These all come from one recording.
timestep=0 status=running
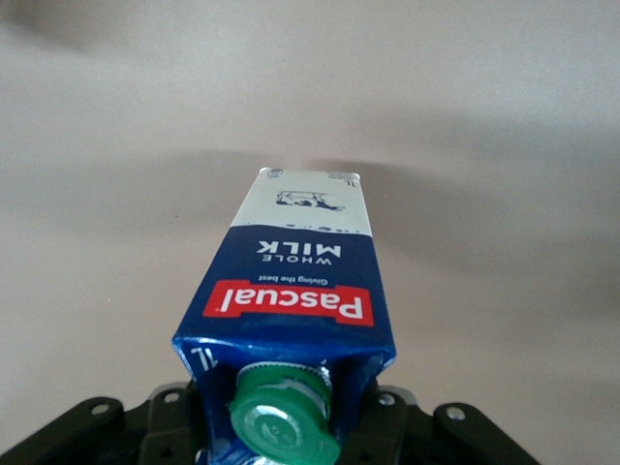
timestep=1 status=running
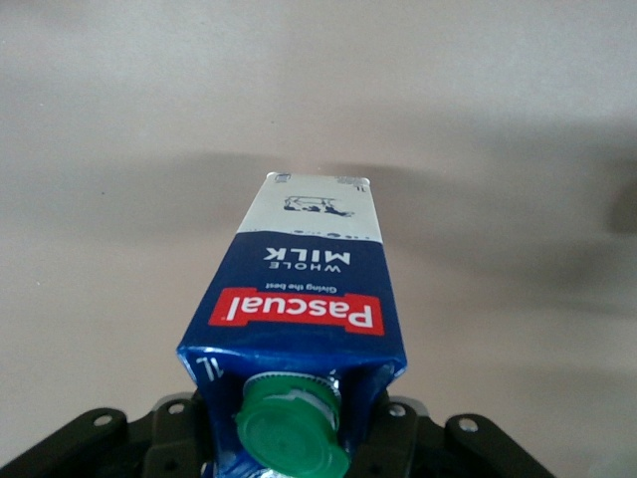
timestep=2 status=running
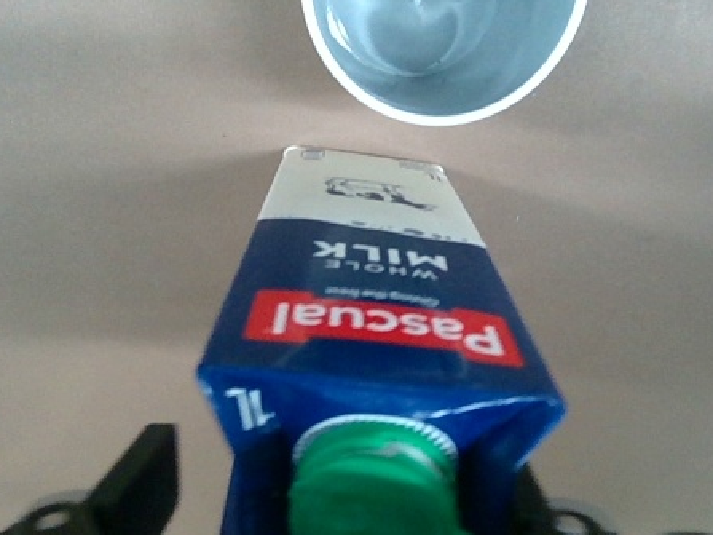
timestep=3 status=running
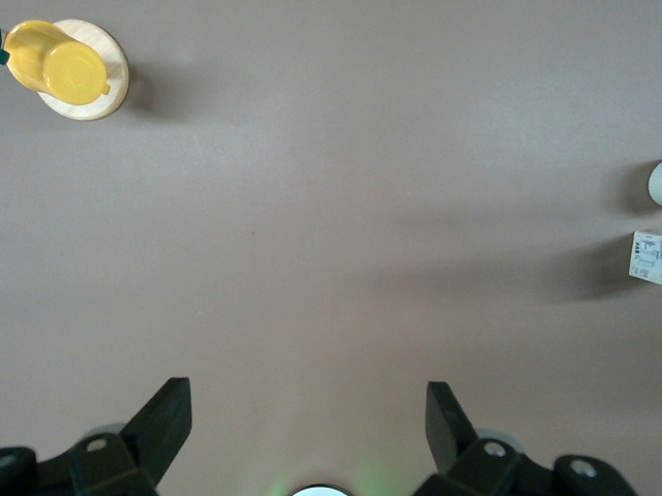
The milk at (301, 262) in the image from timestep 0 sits 0.15 m from the camera.
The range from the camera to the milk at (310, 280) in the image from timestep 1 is 0.14 m.
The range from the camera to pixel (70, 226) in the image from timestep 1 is 0.44 m.
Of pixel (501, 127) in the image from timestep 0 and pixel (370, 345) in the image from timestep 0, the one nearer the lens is pixel (370, 345) in the image from timestep 0.
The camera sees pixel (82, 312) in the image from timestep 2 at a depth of 0.31 m.
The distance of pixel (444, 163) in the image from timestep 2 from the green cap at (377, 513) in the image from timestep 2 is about 0.20 m.
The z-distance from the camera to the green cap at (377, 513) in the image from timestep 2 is 0.11 m.
